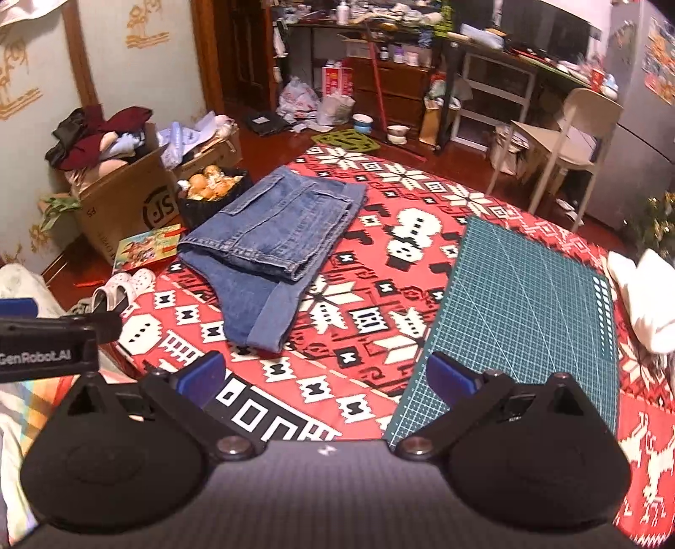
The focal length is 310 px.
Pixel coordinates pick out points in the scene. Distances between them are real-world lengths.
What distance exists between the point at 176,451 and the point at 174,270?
39.7 centimetres

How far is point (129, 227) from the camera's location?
1.080m

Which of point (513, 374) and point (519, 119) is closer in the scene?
point (513, 374)

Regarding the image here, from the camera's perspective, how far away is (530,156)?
1.414 meters

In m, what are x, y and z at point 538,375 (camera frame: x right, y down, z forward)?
(0.254, 0.116, 0.300)

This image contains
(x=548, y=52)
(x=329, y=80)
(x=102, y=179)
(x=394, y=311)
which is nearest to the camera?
(x=394, y=311)

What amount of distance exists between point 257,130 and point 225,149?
52.1 cm

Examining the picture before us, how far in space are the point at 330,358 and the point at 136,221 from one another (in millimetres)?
1147

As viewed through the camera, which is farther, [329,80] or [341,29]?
[329,80]

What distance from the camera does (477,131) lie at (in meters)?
1.720

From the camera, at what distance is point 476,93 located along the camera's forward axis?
1.554 metres

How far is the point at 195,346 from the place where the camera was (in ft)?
1.074

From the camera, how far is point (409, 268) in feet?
1.348

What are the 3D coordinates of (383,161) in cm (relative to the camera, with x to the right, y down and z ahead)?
(11.6, -23.7, 60.4)

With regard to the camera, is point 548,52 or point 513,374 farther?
point 548,52

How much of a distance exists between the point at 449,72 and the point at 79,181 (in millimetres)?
1785

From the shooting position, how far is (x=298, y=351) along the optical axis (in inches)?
12.96

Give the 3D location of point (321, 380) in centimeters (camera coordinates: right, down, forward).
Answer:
(-0.5, 10.4, 30.7)

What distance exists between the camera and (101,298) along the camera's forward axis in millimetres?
900

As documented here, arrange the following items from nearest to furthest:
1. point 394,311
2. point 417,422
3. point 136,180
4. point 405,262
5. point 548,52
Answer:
1. point 417,422
2. point 394,311
3. point 405,262
4. point 136,180
5. point 548,52

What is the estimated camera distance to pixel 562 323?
34.3 centimetres

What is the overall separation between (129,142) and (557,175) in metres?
2.128

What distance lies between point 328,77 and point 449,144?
0.937 meters
